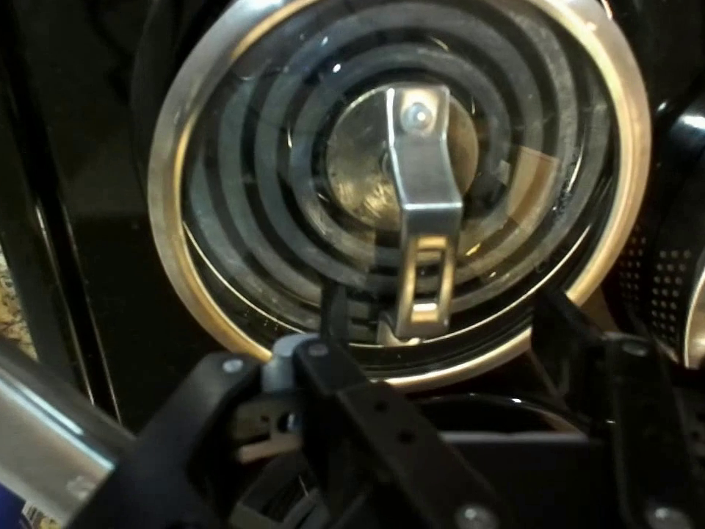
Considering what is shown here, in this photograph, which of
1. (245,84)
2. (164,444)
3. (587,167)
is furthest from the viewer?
(587,167)

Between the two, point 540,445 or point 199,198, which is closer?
point 540,445

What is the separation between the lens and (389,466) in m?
0.08

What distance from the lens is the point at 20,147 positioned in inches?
7.04

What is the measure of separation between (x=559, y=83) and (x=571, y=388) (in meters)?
0.10

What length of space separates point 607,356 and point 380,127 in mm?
97

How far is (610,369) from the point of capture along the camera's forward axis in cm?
11.8

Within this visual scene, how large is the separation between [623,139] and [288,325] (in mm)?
136

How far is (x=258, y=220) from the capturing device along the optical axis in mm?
188

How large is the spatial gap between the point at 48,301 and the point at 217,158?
0.09 metres

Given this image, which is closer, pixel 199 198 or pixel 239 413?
pixel 239 413

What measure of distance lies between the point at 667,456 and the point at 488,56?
13.1 cm

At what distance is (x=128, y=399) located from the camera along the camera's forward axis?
0.805 feet

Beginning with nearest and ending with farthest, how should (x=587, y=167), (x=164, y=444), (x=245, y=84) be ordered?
(x=164, y=444), (x=245, y=84), (x=587, y=167)

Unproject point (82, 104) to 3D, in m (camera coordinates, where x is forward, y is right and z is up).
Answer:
(0.183, -0.092, 0.055)

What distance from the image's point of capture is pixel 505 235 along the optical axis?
20.1 cm

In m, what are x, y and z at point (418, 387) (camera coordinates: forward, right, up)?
(0.228, 0.028, -0.052)

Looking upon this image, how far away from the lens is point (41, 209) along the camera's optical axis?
0.19 meters

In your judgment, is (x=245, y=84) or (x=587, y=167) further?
(x=587, y=167)

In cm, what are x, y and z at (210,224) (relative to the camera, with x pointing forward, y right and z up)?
(18.7, -5.0, 1.4)

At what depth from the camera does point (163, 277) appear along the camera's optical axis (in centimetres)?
21.8

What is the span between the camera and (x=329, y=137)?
177 mm

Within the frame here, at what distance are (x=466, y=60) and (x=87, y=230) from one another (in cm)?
14.9
